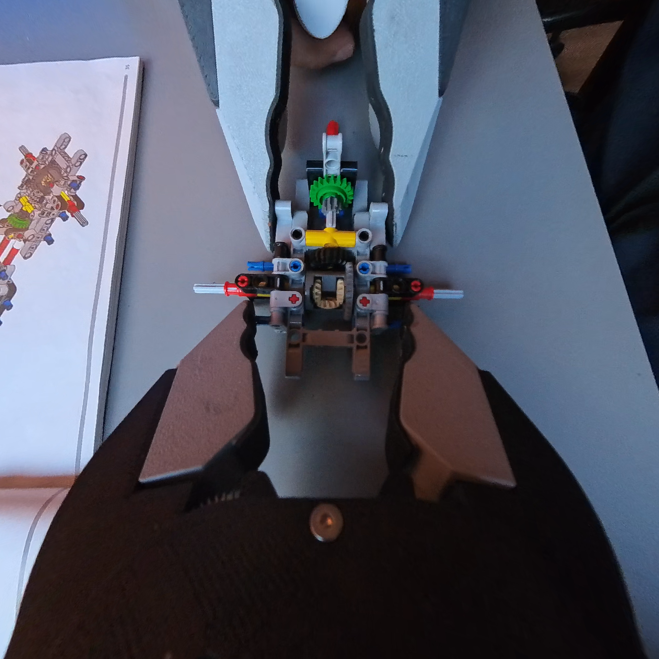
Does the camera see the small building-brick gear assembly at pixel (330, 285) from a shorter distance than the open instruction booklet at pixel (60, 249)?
yep
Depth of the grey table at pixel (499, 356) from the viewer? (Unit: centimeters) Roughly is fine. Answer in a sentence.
The depth of the grey table at pixel (499, 356) is 15 centimeters.
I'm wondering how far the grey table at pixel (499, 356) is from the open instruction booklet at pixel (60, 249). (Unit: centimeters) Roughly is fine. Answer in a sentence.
Measured in 3D, the distance from the open instruction booklet at pixel (60, 249) to the grey table at pixel (499, 356) is 25 centimeters.
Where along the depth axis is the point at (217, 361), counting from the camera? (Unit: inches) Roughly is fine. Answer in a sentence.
The estimated depth of the point at (217, 361) from the camera is 4 inches.
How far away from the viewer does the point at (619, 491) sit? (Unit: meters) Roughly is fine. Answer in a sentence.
The camera sees the point at (619, 491) at a depth of 0.13 meters.
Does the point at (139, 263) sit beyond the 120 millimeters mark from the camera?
yep
